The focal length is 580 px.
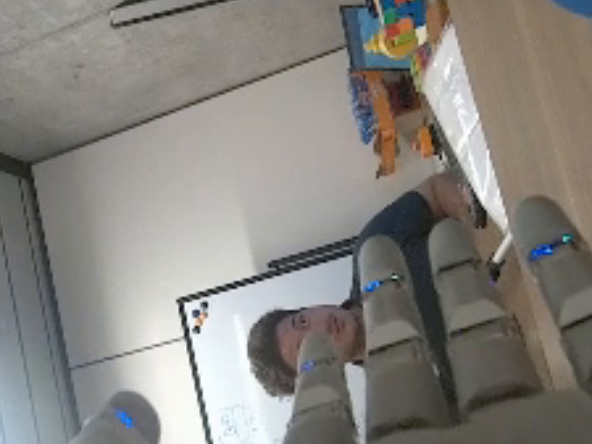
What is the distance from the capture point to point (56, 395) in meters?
2.265

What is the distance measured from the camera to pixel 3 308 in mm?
2112

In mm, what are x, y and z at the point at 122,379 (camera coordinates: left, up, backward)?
(734, -611, -2335)

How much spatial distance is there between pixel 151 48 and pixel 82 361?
1222 millimetres

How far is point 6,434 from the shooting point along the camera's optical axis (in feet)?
6.339

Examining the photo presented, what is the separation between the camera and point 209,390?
2.016 meters

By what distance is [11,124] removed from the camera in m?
2.188

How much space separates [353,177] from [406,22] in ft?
5.085

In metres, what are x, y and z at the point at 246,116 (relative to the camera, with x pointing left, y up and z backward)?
(0.220, 0.390, -2.452)

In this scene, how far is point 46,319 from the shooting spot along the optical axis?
2.334m

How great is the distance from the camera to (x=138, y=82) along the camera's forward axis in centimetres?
219.7

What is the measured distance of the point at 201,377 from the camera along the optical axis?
202.7 centimetres

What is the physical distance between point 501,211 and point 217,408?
4.992ft

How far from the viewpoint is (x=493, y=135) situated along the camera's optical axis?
48.8 cm

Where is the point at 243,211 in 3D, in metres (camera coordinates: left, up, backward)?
(0.227, 0.031, -2.394)

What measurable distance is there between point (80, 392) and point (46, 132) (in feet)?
3.308
